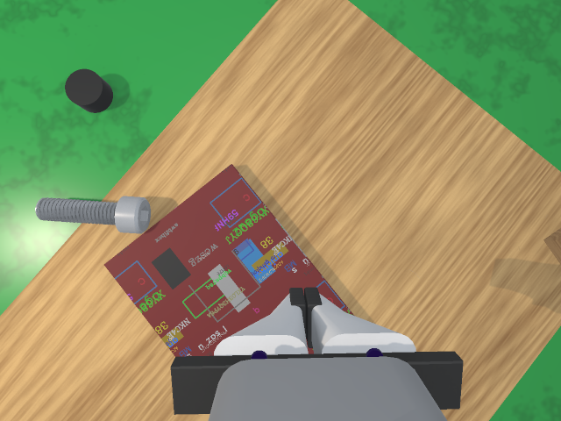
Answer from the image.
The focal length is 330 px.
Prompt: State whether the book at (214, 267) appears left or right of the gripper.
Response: Left.

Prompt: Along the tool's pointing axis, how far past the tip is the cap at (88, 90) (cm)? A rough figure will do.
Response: 15 cm.

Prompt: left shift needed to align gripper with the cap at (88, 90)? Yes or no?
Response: Yes.

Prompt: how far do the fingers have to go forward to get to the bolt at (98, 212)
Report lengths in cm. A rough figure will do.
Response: 12 cm.

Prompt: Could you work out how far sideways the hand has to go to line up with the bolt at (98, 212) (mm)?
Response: Left 159 mm.

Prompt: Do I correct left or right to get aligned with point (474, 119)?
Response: Right.

